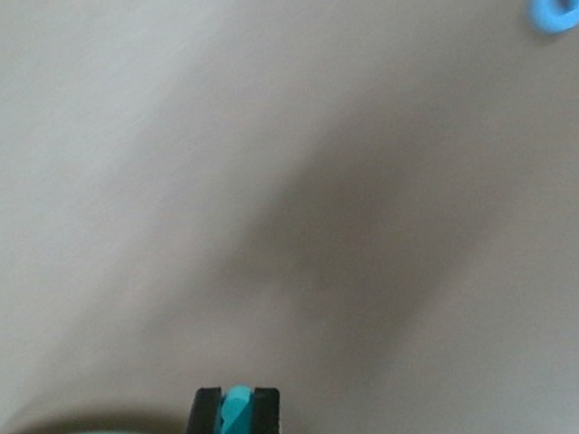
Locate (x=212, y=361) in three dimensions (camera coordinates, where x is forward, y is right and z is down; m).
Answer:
(0.266, -0.038, 0.071)

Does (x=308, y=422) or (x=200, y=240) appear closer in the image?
(x=200, y=240)

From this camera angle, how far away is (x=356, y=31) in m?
0.240

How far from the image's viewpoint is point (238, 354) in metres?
0.267

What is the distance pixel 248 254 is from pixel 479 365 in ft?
0.442

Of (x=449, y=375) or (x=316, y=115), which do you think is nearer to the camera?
(x=316, y=115)

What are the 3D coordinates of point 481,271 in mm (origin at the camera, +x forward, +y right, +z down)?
(273, 95, 27)

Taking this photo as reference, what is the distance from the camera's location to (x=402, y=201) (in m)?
0.260

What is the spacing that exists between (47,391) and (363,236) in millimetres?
170

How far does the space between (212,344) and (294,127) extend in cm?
11.2

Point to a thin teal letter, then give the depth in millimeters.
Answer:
(232,431), 150 millimeters

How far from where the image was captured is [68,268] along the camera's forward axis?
0.247 meters

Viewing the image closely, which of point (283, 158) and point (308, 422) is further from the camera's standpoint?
point (308, 422)

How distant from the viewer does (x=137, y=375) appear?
263 mm

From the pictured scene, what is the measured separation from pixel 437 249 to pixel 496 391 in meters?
0.087

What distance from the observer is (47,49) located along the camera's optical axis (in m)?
0.226

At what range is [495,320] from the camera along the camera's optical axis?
0.280 m

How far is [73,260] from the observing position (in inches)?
9.72
